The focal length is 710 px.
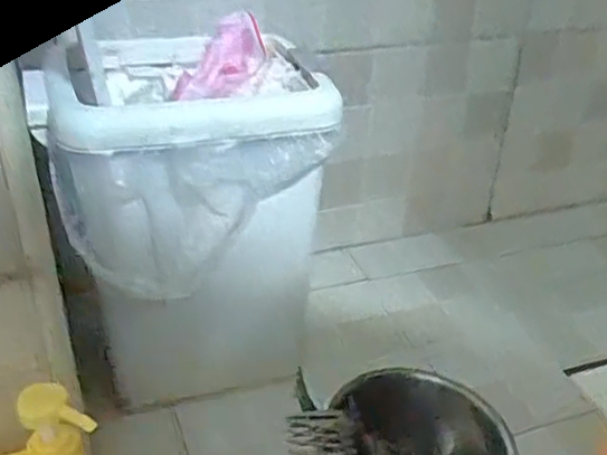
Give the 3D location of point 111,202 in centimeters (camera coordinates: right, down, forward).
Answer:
(-16.6, -2.1, 61.9)

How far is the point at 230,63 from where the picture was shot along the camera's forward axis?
721 millimetres

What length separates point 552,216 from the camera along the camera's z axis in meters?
1.181

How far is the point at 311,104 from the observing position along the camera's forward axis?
65.9cm

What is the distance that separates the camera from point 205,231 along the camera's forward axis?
0.675m

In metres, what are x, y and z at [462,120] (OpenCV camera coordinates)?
(0.268, -0.181, 1.195)

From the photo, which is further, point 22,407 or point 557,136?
point 557,136

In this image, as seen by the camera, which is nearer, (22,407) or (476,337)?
(22,407)

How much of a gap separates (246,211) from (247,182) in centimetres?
4.3

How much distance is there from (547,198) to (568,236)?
5.95 inches

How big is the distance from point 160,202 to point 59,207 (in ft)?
0.274

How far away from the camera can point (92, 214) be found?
2.059 ft

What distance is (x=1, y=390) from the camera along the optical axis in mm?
509

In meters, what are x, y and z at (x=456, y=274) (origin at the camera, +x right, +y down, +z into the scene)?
(0.230, 0.071, 1.057)

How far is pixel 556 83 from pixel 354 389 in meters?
0.735

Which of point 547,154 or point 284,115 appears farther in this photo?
point 547,154

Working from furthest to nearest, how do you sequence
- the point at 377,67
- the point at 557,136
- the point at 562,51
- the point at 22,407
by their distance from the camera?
the point at 557,136, the point at 562,51, the point at 377,67, the point at 22,407

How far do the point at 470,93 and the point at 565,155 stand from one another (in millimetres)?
209

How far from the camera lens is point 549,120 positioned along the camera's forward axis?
1.123m

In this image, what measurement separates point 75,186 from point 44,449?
23.7cm

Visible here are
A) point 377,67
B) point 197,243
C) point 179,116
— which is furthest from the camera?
point 377,67

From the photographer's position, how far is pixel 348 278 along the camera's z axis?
0.985m

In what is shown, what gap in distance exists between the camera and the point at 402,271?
102.2cm
